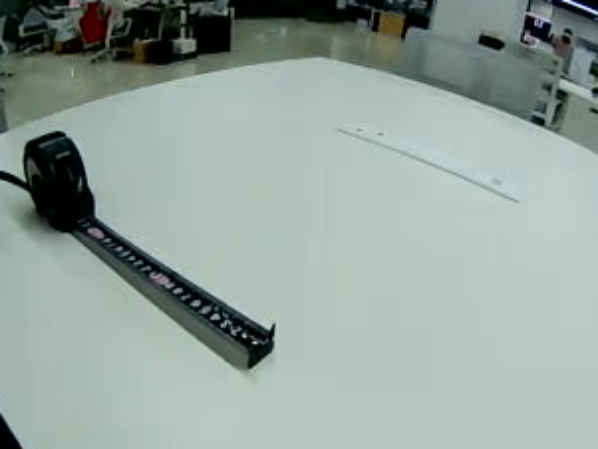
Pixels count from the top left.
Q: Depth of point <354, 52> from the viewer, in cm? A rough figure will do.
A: 484
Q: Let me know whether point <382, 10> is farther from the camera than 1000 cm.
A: No.
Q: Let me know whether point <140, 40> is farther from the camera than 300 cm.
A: Yes.
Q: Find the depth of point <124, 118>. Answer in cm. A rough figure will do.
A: 65
